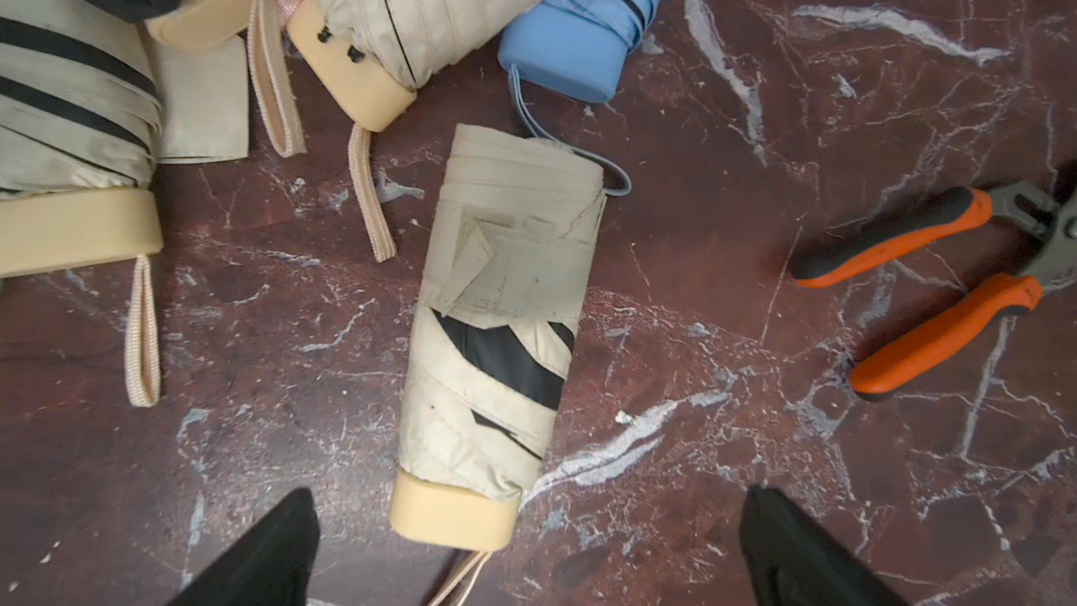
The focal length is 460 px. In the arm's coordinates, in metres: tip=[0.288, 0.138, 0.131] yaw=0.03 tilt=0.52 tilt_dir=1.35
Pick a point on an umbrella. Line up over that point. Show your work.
Umbrella: at (515, 229)
Going straight down, the gripper lands at: (505, 397)
Error right in the picture ≈ 0.003 m
Error up in the picture ≈ 0.061 m
Picture right, in the arm's axes = (cos(yaw), sin(yaw)) = (cos(0.03), sin(0.03)) = (1.000, 0.030)
Picture up, in the arm's axes = (-sin(yaw), cos(yaw)) = (-0.030, 1.000)
Move = error right * picture right + error up * picture up = 0.003 * (1.000, 0.030) + 0.061 * (-0.030, 1.000) = (0.001, 0.061) m
Goal = tip + move = (0.288, 0.138) + (0.001, 0.061) = (0.289, 0.199) m
Distance to move = sqrt(0.001^2 + 0.061^2) = 0.061 m
Lined up already (within 0.02 m)? 0.061 >= 0.02, so no
